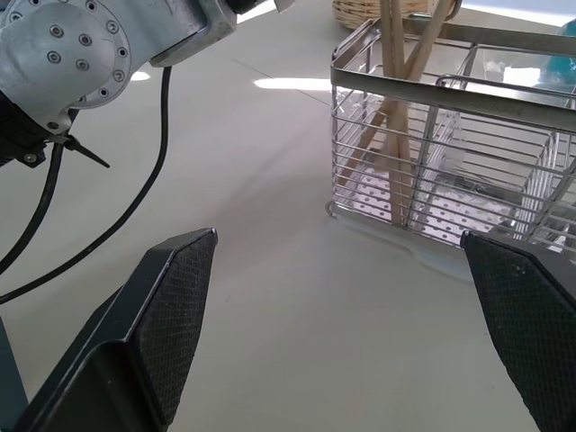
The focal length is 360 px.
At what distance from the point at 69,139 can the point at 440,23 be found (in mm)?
246

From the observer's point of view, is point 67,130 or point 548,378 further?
point 67,130

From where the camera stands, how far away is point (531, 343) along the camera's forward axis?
0.07 m

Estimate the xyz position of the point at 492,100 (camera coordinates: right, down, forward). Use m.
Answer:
(0.102, -0.057, 0.173)

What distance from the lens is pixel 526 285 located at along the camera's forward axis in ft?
0.24

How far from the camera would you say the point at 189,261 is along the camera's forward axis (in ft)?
0.27

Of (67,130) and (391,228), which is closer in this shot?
(67,130)

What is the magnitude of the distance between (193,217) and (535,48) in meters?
0.28

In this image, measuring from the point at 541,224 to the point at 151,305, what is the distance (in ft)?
0.74

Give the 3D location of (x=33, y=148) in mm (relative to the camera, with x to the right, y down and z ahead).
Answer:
(-144, -39, 199)

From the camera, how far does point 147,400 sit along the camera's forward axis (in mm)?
62

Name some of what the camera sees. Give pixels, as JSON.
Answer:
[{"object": "basket", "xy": [441, 153]}, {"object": "chopsticks", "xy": [395, 135]}]

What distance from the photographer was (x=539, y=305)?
0.223 ft

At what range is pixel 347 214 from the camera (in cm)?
31.5

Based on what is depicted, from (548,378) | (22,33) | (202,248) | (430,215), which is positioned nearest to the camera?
(548,378)

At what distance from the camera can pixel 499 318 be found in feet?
0.27

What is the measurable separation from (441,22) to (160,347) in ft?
0.83

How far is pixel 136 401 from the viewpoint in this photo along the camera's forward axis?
0.200 feet
